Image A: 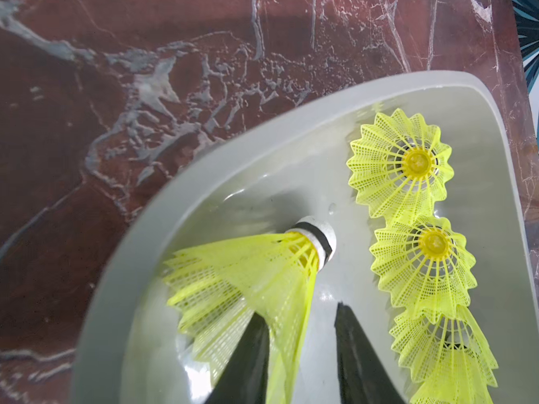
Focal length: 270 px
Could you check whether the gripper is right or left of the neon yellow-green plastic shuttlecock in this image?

Left

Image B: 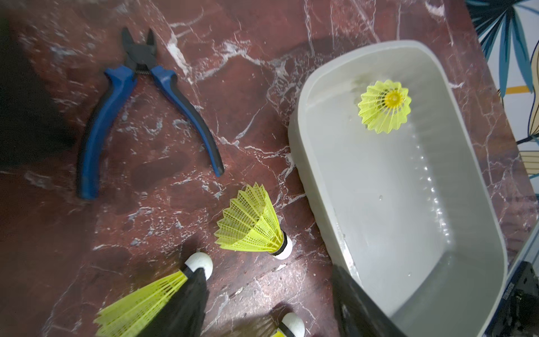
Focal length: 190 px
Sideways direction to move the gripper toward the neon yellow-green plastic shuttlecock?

Right

